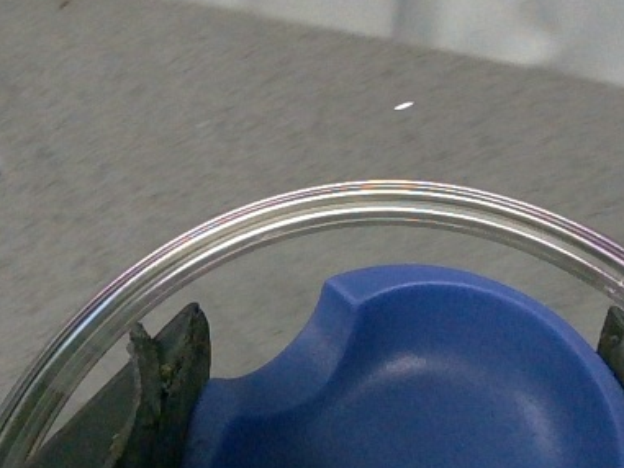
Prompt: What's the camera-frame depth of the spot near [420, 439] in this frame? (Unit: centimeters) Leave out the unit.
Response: 8.8

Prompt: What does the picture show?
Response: A smooth, rounded blue object with a scooped edge sits between dark gripper fingers, with a shiny clear curved rim around it and a speckled grey surface behind.

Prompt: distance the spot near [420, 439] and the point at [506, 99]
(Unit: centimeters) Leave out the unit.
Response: 33.7

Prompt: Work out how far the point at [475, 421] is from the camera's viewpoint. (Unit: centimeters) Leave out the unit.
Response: 8.8

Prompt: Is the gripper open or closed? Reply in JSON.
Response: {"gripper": "open"}

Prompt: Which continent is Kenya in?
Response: Africa

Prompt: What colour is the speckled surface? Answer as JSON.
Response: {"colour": "grey"}

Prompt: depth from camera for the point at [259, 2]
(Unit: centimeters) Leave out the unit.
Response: 44.2

